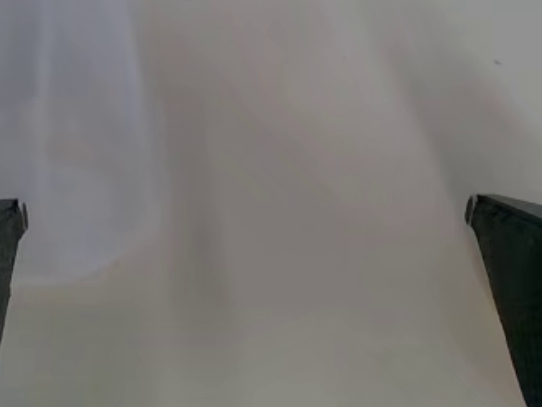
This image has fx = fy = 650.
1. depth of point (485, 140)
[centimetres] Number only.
29.2
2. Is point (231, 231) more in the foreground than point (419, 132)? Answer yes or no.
Yes.
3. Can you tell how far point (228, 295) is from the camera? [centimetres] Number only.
20.8
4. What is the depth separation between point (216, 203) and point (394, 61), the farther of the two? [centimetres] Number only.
8.4
